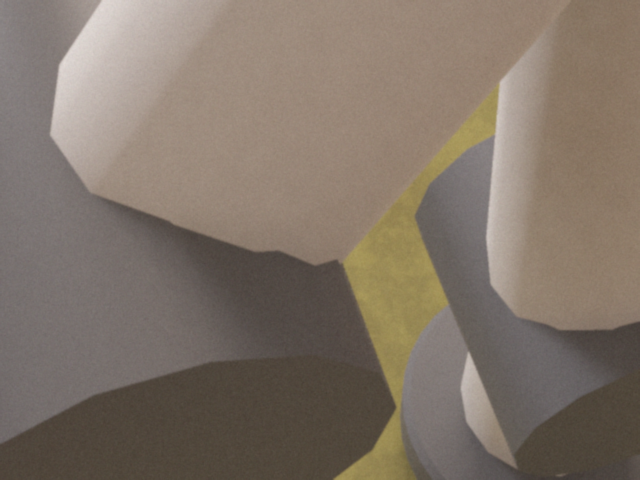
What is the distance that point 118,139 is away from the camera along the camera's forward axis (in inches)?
10.41

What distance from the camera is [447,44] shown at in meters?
0.247

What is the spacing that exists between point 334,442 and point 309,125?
0.299 ft

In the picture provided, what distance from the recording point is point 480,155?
1.681ft

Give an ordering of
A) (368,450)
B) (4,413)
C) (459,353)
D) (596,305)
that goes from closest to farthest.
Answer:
(4,413) → (368,450) → (596,305) → (459,353)

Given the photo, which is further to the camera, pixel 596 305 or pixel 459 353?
pixel 459 353

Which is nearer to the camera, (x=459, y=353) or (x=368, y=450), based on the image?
(x=368, y=450)

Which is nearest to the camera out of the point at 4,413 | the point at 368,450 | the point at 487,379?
the point at 4,413

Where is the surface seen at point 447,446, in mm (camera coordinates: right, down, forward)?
(63, 102, 610)

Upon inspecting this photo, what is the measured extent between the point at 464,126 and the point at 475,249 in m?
0.258

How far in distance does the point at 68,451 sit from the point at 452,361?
39.0 cm

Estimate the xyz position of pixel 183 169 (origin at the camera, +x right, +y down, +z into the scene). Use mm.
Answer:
(-29, -15, 261)

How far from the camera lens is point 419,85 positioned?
253 millimetres

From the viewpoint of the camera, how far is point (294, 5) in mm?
242

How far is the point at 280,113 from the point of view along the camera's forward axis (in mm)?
252

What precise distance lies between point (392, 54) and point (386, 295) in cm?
45.4

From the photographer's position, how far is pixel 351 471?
2.103 feet

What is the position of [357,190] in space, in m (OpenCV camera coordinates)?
(0.008, -0.011, 0.270)

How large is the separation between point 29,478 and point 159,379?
0.044 metres

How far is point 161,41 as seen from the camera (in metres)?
0.257

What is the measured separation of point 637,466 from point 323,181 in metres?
0.394

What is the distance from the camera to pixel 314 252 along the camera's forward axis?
28.0cm

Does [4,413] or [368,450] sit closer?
[4,413]
